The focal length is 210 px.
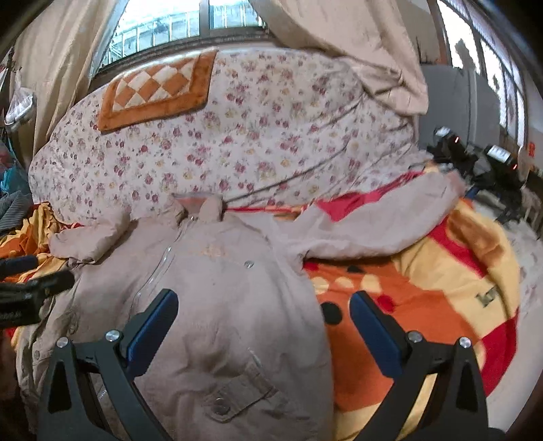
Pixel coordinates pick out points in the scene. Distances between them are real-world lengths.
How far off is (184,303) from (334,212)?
1.151ft

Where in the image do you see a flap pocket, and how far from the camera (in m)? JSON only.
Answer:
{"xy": [234, 397], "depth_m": 0.135}

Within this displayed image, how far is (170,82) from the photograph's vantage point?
1.534ft

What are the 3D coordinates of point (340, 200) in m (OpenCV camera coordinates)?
(0.193, -0.077, 0.486)

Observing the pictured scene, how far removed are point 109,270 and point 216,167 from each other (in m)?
0.36

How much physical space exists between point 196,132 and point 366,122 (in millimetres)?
524

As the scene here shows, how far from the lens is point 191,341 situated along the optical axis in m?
0.18

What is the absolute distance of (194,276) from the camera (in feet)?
0.91

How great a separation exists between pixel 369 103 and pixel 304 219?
517 millimetres

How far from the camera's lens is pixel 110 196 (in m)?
0.50

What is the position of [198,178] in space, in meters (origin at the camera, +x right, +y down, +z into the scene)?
(-0.166, -0.136, 0.511)

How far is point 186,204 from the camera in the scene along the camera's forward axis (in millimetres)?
484

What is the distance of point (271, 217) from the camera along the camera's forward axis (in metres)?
0.40

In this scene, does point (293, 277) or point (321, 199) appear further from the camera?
point (321, 199)

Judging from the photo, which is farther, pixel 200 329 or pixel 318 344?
pixel 200 329

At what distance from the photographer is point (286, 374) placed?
0.498 feet

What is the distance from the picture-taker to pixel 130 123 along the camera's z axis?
0.49m
